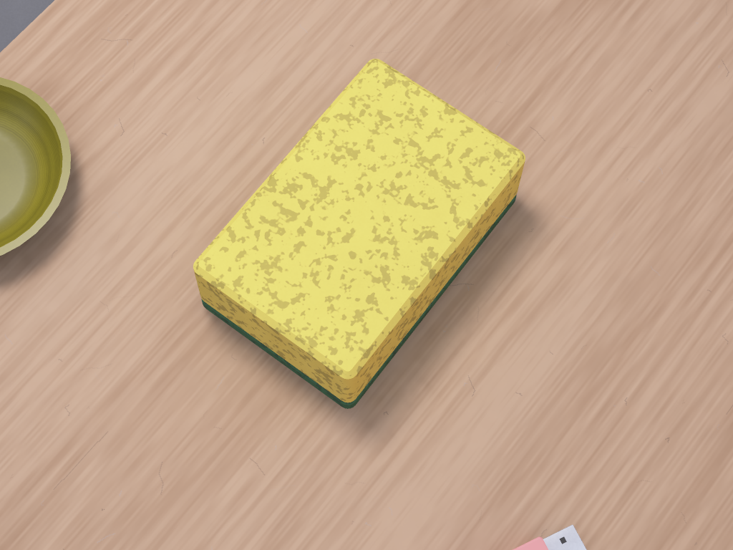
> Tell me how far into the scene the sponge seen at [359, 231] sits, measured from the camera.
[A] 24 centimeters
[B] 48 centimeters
B
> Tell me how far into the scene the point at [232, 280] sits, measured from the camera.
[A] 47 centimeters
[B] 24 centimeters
A
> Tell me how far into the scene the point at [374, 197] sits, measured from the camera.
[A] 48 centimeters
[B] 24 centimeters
A
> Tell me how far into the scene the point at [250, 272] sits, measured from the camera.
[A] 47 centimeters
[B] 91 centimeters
A
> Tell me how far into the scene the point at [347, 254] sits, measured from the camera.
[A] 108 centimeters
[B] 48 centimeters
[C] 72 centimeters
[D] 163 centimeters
B
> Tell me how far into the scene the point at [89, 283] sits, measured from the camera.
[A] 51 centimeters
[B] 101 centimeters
A
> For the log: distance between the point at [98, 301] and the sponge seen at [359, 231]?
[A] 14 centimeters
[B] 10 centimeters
B
